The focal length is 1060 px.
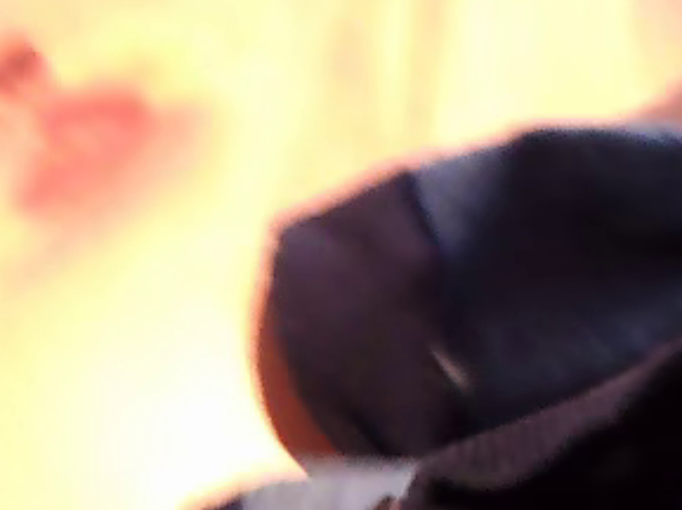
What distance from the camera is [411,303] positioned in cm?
21.1

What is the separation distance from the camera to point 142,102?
10.13 inches

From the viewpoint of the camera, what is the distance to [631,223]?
0.208m

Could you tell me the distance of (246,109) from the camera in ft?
0.850

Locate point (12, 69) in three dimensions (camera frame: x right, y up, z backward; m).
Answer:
(-0.077, 0.043, -0.258)

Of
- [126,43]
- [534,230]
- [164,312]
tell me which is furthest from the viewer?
[126,43]

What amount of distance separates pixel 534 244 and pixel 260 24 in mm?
100

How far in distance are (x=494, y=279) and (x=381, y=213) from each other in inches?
1.05

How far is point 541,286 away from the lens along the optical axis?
210 millimetres

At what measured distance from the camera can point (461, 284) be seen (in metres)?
0.210

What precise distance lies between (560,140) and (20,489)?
0.423 ft

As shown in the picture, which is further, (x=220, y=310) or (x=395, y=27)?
(x=395, y=27)

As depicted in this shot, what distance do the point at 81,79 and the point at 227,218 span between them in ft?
0.165

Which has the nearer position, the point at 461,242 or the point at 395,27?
the point at 461,242

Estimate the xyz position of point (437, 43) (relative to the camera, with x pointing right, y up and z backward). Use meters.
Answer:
(0.025, 0.054, -0.272)

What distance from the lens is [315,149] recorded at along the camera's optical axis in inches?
10.06

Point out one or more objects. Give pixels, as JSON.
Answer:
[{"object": "raised sock", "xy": [647, 473]}]

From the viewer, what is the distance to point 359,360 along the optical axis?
21.1 cm
